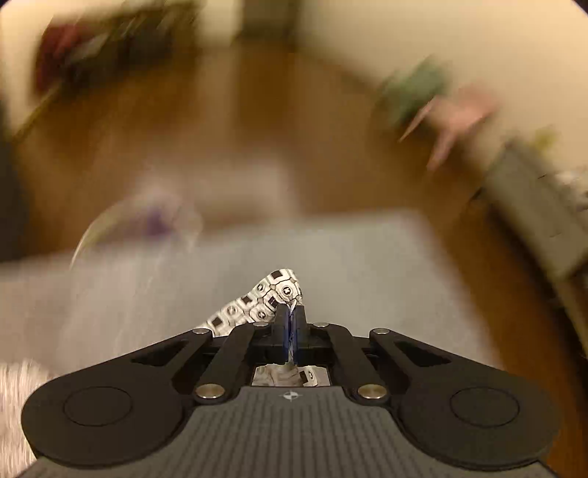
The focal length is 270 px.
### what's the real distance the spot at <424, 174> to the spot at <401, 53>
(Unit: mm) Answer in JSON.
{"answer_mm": 1195}

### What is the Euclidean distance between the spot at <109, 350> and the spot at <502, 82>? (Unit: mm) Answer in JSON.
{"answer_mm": 1852}

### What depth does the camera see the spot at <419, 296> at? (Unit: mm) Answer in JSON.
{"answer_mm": 278}

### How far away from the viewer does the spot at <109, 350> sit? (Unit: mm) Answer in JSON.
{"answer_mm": 204}

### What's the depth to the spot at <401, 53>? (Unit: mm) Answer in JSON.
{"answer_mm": 1626}

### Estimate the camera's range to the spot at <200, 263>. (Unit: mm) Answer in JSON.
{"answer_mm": 272}

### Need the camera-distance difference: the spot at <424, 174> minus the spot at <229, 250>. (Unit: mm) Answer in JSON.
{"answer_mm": 995}

